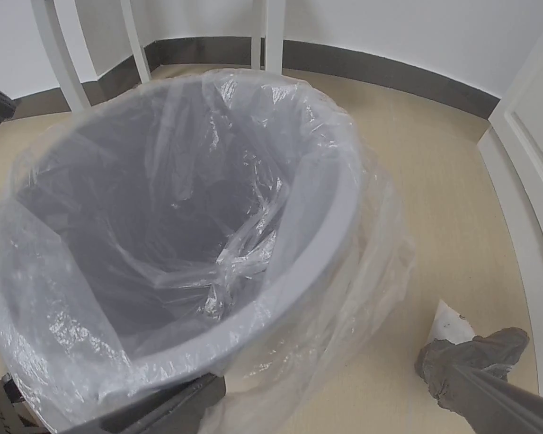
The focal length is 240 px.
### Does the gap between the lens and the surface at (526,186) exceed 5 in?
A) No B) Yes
B

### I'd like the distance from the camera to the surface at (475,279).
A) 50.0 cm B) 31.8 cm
B

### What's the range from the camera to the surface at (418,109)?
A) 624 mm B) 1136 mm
A

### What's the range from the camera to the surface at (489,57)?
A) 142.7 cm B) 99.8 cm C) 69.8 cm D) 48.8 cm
D

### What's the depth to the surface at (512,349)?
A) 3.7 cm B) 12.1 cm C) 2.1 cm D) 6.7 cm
B

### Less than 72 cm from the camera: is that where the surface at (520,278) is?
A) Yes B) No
A

